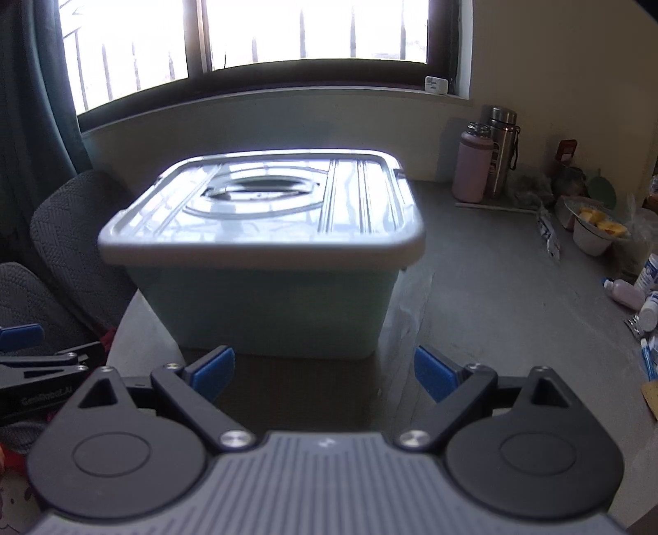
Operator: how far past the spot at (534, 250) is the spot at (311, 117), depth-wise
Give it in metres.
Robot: 0.172
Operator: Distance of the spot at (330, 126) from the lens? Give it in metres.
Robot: 0.711
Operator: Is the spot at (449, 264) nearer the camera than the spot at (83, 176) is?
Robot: yes
